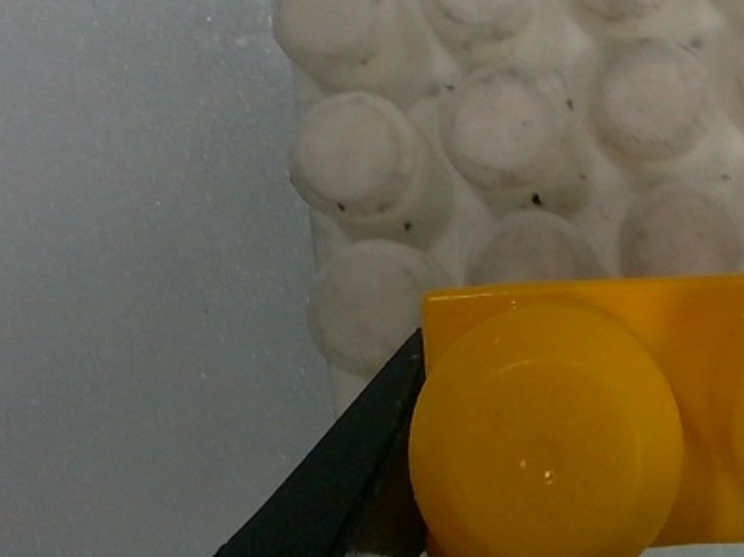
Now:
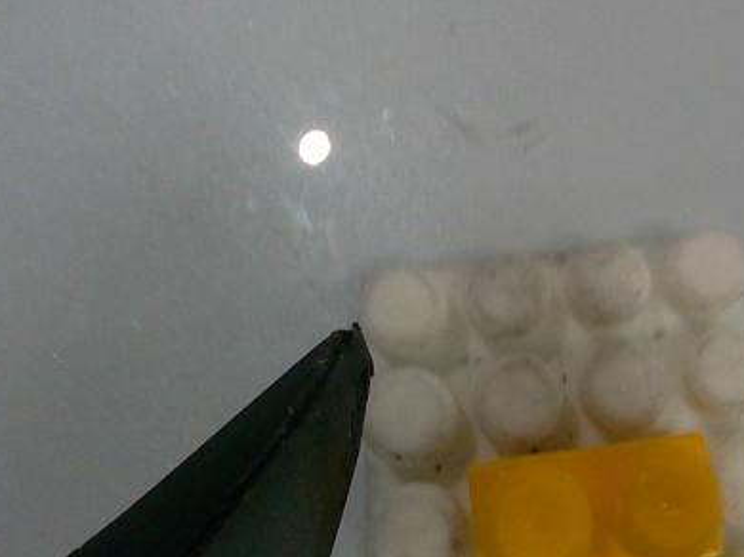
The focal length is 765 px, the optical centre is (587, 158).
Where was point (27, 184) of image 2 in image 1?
out of view
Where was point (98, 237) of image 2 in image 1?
out of view
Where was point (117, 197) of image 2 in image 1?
out of view
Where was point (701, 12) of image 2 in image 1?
out of view
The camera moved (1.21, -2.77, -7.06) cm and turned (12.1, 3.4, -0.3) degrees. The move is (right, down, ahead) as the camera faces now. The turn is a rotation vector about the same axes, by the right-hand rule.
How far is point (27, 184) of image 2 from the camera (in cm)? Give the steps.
In image 1: out of view, so can't triangulate
Depth by eye: about 25.9 cm
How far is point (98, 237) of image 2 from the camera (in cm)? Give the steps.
In image 1: out of view, so can't triangulate
Depth by eye: about 25.2 cm
